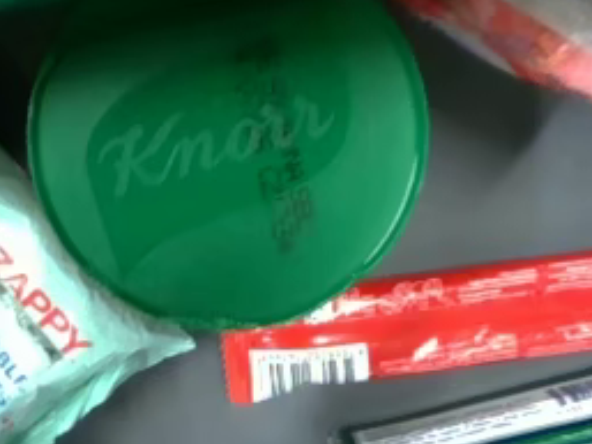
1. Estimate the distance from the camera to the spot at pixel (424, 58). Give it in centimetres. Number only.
21.5
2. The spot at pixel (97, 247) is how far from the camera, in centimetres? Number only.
13.0
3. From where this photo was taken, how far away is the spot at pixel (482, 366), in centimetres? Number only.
23.2
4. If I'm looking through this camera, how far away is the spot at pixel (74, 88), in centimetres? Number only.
12.7
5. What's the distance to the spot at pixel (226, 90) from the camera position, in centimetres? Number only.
12.9
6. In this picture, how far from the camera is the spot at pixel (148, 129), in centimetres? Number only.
12.9
